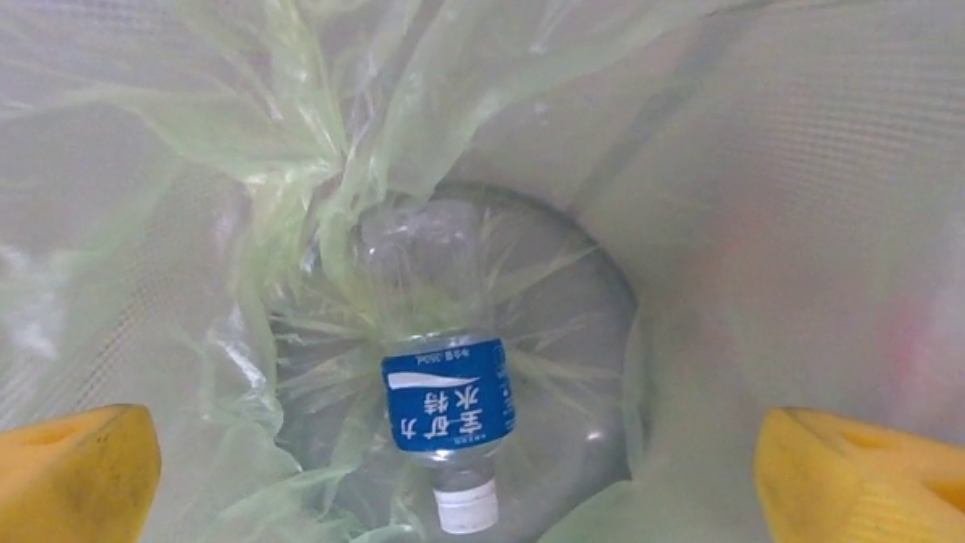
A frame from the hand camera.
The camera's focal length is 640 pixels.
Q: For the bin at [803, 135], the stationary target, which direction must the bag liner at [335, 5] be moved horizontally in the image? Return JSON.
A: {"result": "right"}
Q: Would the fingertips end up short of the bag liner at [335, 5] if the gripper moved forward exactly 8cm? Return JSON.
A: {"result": true}
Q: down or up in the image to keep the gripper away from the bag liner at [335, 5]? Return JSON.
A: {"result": "down"}
